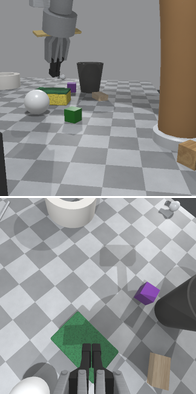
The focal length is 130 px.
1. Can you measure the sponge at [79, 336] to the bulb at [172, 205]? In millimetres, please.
398
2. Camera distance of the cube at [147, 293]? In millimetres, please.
246
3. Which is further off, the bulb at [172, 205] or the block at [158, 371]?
bulb
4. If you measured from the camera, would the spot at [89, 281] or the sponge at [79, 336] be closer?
sponge at [79, 336]
